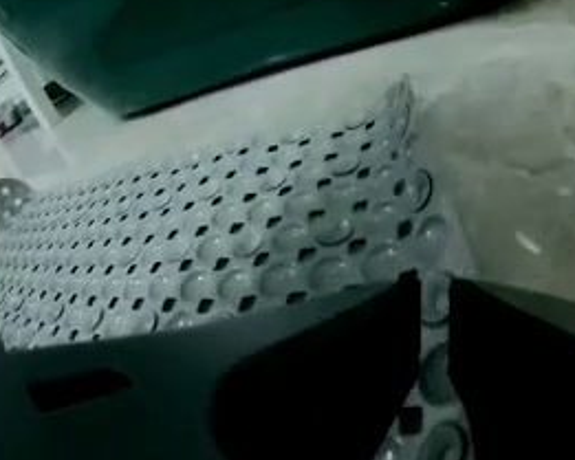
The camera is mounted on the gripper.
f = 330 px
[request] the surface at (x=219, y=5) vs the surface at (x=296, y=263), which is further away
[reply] The surface at (x=219, y=5) lies farther out.
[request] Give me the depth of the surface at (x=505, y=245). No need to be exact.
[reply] Approximately 13 cm.
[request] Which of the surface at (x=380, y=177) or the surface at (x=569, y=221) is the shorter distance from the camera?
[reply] That would be the surface at (x=569, y=221).
